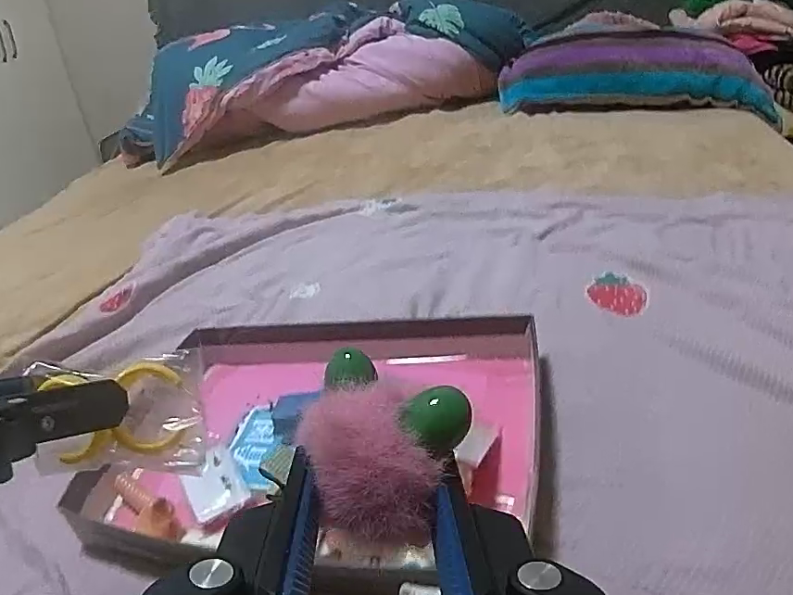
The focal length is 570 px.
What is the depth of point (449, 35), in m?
1.230
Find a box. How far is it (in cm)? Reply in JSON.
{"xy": [251, 366], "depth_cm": 50.4}
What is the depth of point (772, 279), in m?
0.444
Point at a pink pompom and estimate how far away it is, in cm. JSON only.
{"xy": [375, 479], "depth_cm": 11.6}
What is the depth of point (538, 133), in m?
0.990
